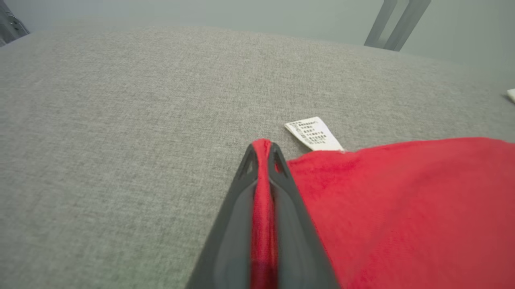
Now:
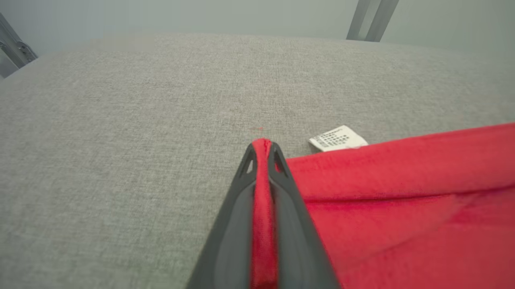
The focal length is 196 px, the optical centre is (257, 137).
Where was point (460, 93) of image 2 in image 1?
[514, 138]
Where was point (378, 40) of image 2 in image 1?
[398, 49]
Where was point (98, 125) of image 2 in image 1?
[48, 149]
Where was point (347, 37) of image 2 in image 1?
[366, 42]
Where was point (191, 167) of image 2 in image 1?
[162, 234]
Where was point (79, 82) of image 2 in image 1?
[41, 80]
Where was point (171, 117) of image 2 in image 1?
[146, 146]
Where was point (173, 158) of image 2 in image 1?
[138, 215]
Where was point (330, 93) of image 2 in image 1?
[359, 127]
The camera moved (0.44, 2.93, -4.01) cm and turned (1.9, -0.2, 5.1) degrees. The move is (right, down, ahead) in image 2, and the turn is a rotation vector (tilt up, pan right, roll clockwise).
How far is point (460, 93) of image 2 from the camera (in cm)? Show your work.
In image 1: (514, 138)
Lens distortion: too large to triangulate
Depth ≈ 17.3 cm
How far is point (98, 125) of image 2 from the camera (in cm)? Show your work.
In image 1: (48, 149)
Lens distortion: too large to triangulate
Depth ≈ 14.4 cm
